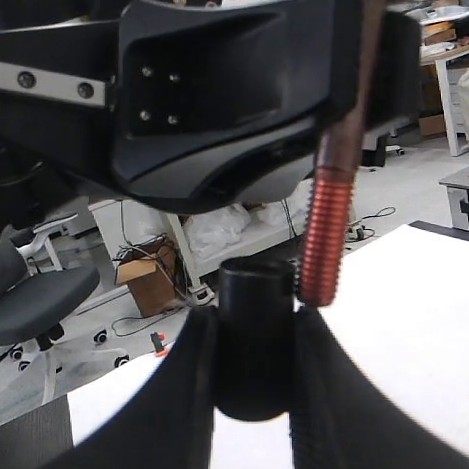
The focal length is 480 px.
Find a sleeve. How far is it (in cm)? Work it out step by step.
Pixel: (255, 334)
Edge pixels: (251, 421), (258, 255)
Span in pixels = sqrt((258 - 251)**2 + (421 - 255)**2) = 166 px
Actual span ~ 3.5 cm
Distance = focal length * actual span / span in pixels = 480 * 3.5 / 166 = 10.1 cm
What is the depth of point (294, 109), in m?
0.110
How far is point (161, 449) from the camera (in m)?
0.066
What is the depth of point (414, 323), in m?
0.584
